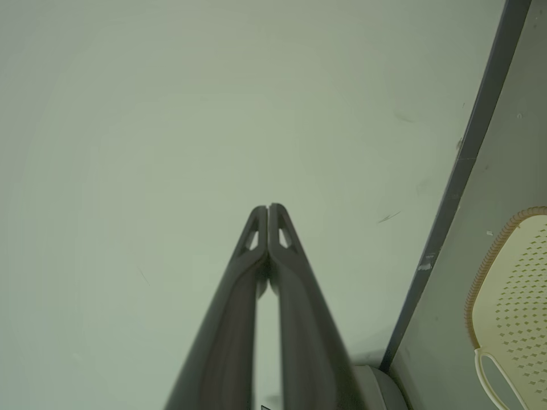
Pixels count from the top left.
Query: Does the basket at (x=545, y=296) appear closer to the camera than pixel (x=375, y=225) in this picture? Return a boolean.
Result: true
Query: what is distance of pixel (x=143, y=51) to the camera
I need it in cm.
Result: Looks like 41.3 centimeters.
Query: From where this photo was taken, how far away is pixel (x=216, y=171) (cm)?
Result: That's 55.8 centimeters.
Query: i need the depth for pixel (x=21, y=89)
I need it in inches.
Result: 16.1 inches or so.
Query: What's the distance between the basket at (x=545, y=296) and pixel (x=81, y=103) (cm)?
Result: roughly 81.7 centimeters
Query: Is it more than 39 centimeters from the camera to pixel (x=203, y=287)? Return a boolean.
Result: true
